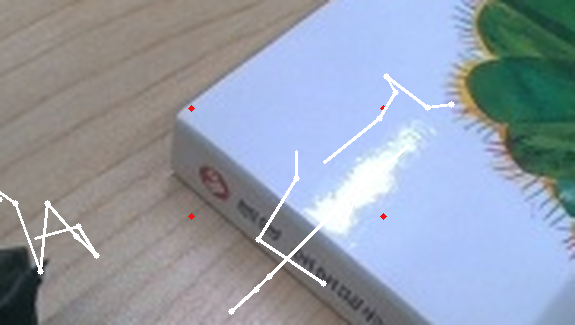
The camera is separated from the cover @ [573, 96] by 126 mm.
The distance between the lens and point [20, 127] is 120 mm.
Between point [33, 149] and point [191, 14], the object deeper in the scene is point [191, 14].
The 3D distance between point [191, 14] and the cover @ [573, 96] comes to 76 mm.
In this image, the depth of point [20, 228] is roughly 108 mm.
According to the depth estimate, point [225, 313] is 106 mm from the camera.
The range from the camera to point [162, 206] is 116 mm.
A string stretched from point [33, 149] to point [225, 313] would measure 44 mm.
